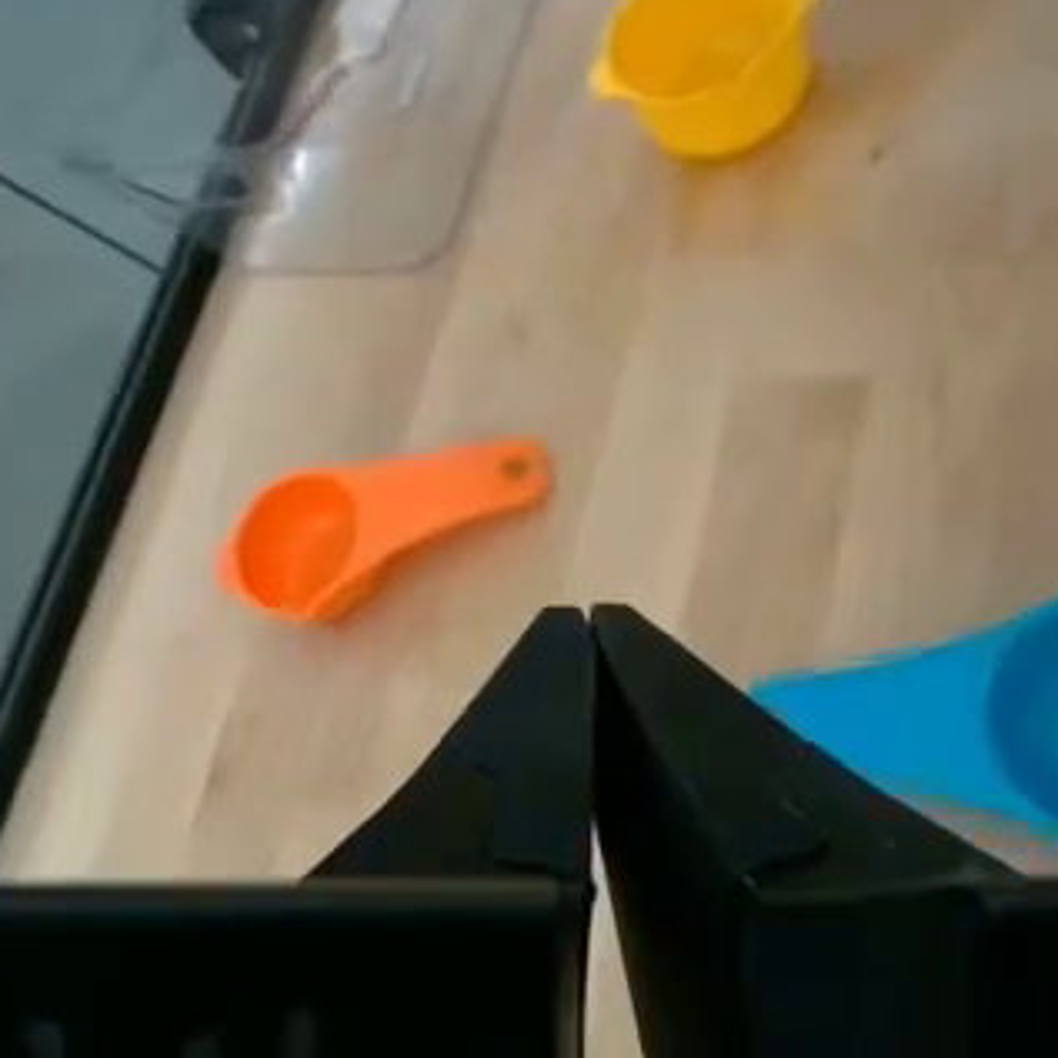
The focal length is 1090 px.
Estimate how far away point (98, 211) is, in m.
2.304
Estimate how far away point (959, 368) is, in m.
0.352
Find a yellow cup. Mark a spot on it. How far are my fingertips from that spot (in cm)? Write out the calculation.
Where the fingertips would meet: pixel (603, 659), depth ≈ 11.0 cm
Yellow cup: pixel (705, 61), depth ≈ 43.1 cm
Ahead = object depth - fingertip depth = 43.1 - 11.0 = 32.1 cm
Right of the fingertips ≈ 7.1 cm
Down from the fingertips ≈ -18.2 cm
Straight-line distance = sqrt(ahead^2 + right^2 + down^2) = sqrt(32.1^2 + 7.1^2 + (-18.2)^2) = 37.6 cm
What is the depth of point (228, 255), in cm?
55.9
